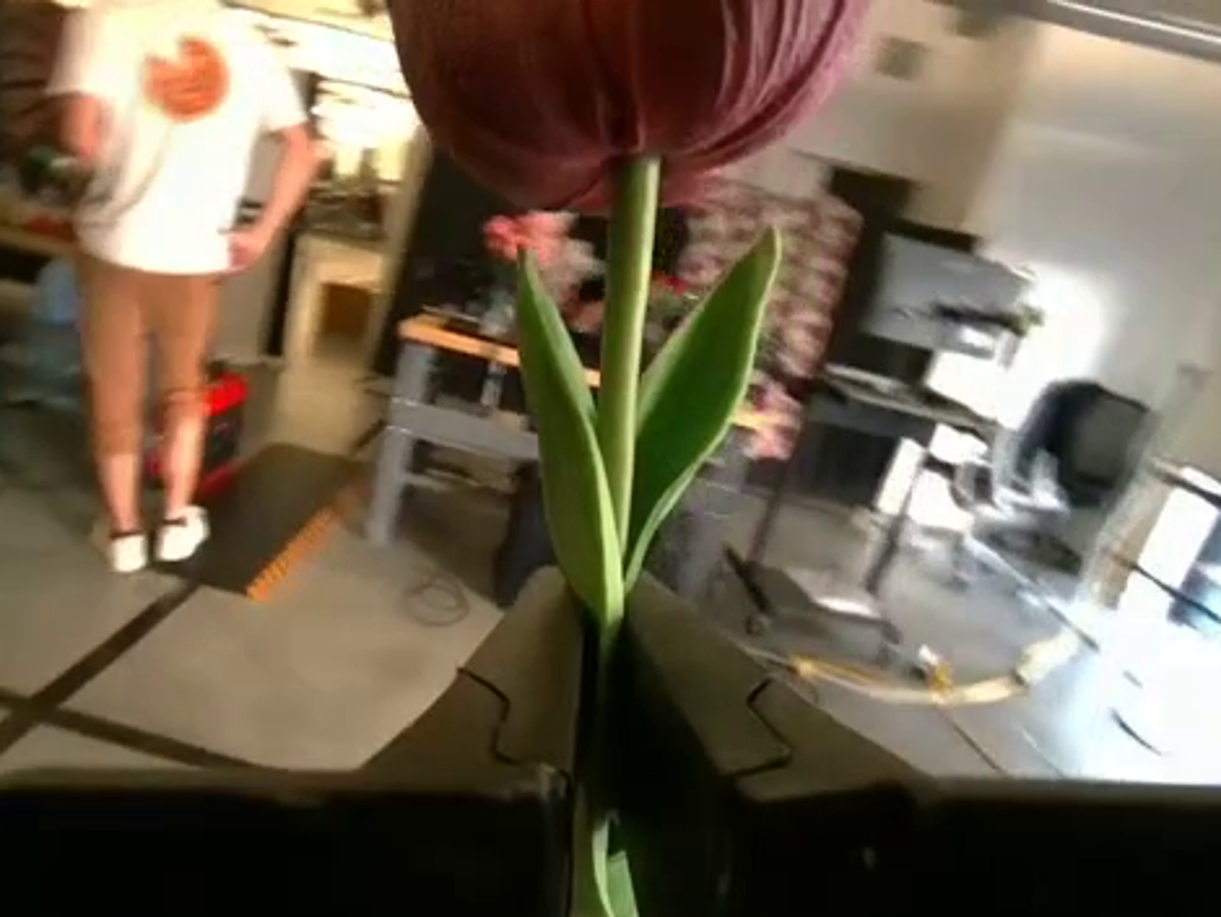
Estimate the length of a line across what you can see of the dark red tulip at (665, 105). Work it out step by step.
Real span ≈ 4.4 cm
Endpoints: (416, 105), (817, 105)
Span in the image = 817 − 416 = 401 px
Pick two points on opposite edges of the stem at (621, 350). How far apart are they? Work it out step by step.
Real span ≈ 3.6 cm
Endpoints: (609, 485), (639, 157)
Span in the image = √((639 − 609)² + (485 − 157)²) = 329 px
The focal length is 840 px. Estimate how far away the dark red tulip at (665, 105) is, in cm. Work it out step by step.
Distance from the camera = focal length × real span ÷ span in the image = 840 × 4.4 ÷ 401 = 9.2 cm
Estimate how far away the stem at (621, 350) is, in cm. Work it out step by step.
Distance from the camera = focal length × real span ÷ span in the image = 840 × 3.6 ÷ 329 = 9.2 cm
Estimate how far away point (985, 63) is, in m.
4.076
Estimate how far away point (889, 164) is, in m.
4.474
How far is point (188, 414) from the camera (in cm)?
240.1
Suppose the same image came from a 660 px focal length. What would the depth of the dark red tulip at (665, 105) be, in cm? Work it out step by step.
Distance from the camera = focal length × real span ÷ span in the image = 660 × 4.4 ÷ 401 = 7.2 cm
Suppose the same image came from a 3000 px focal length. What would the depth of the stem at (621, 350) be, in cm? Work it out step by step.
Distance from the camera = focal length × real span ÷ span in the image = 3000 × 3.6 ÷ 329 = 32.8 cm
